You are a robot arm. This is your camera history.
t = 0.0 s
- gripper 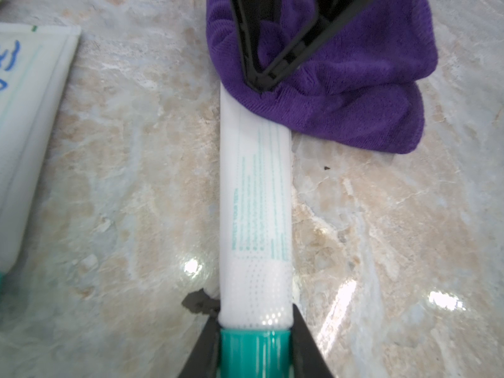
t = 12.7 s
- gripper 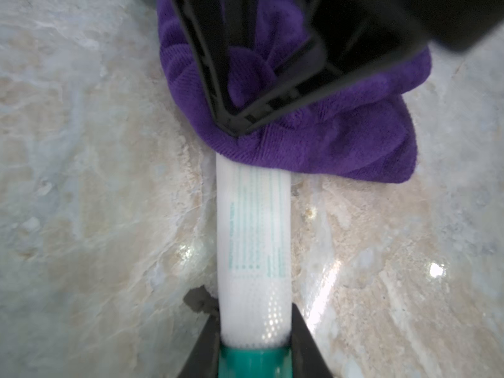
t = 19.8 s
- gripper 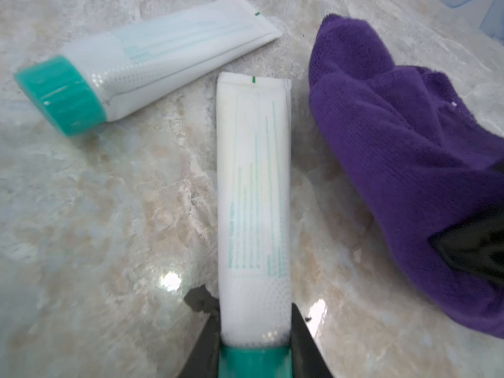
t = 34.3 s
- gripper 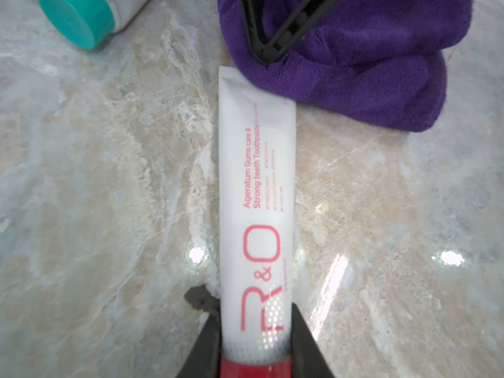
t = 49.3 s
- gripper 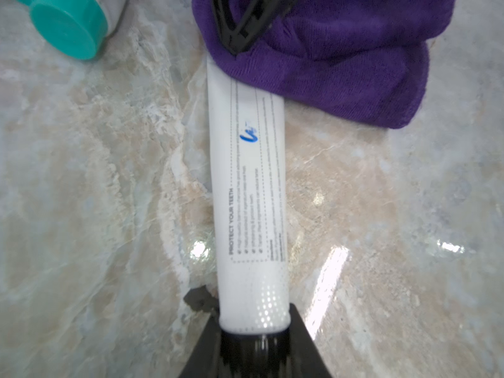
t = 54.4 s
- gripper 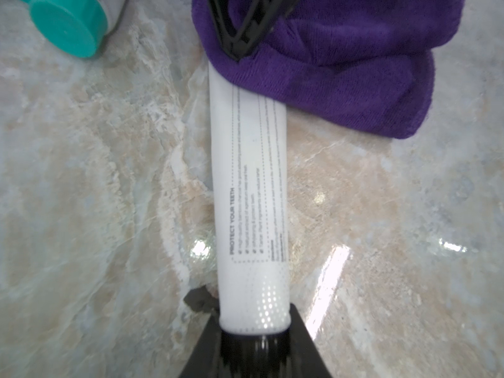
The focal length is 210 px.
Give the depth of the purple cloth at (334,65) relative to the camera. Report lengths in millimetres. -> ~118 mm
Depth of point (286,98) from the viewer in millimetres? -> ~116 mm
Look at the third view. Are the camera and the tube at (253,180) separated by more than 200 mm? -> no
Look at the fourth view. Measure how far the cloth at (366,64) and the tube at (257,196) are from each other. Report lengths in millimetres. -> ~103 mm
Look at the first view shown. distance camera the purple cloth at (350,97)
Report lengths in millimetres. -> ~135 mm
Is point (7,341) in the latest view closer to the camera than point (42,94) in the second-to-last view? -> yes
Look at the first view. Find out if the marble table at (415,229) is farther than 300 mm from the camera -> no
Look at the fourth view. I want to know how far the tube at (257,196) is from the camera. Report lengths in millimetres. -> ~94 mm
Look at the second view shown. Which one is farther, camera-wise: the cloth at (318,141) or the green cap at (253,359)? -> the cloth
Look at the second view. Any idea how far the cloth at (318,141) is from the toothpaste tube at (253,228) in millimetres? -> ~50 mm
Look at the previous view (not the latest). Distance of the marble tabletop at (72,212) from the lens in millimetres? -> ~106 mm
